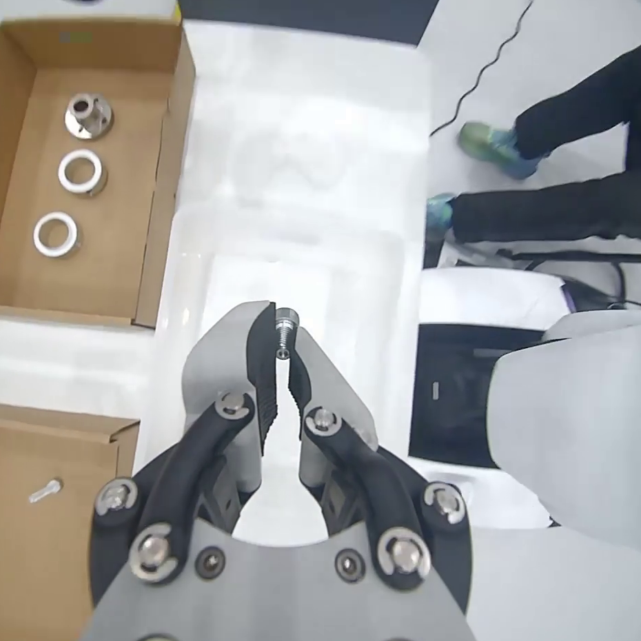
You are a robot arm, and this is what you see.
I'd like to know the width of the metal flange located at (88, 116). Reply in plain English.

The metal flange located at (88, 116) is roughly 5.5 cm across.

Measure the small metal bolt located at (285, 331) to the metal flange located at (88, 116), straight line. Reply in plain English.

A straight line from the small metal bolt located at (285, 331) to the metal flange located at (88, 116) would be 39.4 cm long.

